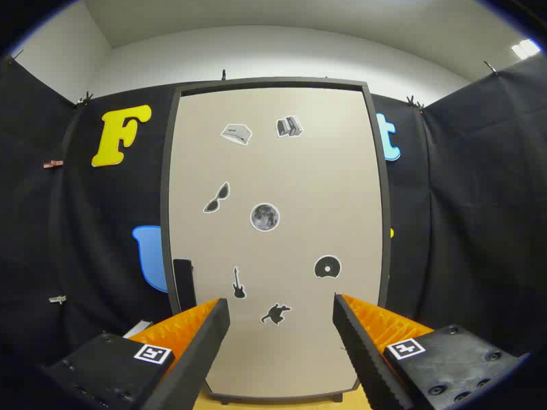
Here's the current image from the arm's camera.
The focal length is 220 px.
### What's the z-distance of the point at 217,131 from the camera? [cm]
36.3

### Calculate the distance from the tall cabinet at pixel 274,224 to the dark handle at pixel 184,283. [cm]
19.1

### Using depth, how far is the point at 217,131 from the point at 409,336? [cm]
39.8

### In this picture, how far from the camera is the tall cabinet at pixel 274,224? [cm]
34.3

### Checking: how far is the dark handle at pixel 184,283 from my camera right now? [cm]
33.1

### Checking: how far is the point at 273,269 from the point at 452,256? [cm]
89.2

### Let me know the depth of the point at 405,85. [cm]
114.2

